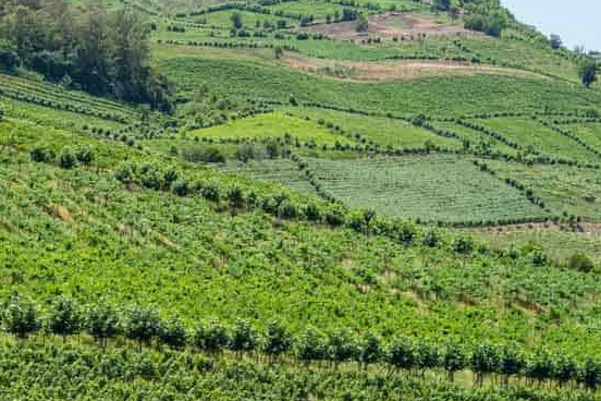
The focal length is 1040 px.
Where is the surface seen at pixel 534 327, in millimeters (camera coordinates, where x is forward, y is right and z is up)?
(81061, 17546, -9660)

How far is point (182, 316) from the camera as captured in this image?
2635 inches

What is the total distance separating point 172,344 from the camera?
6235 cm

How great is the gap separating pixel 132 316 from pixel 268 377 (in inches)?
353

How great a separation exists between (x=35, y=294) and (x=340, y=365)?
66.6ft

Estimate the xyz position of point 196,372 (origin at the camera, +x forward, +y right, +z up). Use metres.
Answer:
(58.87, -5.92, -9.79)

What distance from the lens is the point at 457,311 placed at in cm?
8129

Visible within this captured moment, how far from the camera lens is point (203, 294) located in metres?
72.7

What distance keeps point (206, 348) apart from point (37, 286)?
13.4 meters

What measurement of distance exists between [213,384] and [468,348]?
20392 millimetres

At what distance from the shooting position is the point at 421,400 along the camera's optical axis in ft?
200

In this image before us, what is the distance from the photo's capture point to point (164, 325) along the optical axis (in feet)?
203

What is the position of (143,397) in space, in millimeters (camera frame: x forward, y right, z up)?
(53725, -8218, -10303)

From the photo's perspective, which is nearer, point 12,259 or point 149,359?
point 149,359

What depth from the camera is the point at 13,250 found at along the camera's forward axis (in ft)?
244

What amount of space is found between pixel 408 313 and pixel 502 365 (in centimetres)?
1064

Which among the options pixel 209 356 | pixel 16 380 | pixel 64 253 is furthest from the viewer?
pixel 64 253

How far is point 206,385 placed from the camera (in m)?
57.2

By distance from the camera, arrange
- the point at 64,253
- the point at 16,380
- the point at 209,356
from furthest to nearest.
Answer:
the point at 64,253 → the point at 209,356 → the point at 16,380

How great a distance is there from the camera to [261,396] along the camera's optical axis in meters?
57.1

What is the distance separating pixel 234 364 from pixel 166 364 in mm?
4642
